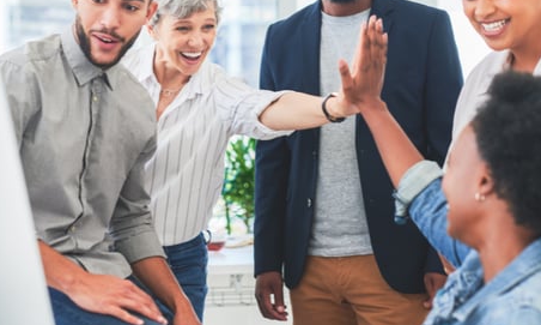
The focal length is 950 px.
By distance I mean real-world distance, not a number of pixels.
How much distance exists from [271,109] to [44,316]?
141 centimetres

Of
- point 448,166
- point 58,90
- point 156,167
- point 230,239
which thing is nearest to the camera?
point 448,166

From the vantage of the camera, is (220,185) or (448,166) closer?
(448,166)

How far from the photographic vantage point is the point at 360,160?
244cm

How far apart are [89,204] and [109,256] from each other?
114 mm

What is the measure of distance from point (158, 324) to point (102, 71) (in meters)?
0.52

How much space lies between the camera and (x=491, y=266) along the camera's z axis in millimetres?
1290

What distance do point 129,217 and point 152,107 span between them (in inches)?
9.6

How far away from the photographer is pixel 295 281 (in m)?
2.55

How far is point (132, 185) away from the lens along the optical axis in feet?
6.62

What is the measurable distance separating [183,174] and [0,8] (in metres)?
2.97

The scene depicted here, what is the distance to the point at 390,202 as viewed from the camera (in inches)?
95.5

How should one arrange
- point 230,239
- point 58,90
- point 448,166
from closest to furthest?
1. point 448,166
2. point 58,90
3. point 230,239

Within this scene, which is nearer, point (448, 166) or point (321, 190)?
point (448, 166)

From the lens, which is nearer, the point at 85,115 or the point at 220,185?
the point at 85,115

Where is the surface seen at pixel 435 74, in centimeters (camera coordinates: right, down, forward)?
(42, -22, 245)

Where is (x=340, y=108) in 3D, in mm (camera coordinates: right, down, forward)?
(159, -122, 2166)

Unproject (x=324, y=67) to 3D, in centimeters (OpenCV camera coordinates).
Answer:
(14, -25, 254)

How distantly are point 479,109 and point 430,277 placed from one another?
46.6 inches

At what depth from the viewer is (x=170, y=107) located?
245 cm

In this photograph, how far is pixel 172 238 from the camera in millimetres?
2408

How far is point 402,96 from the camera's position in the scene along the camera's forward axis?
244cm

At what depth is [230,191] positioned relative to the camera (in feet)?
14.5
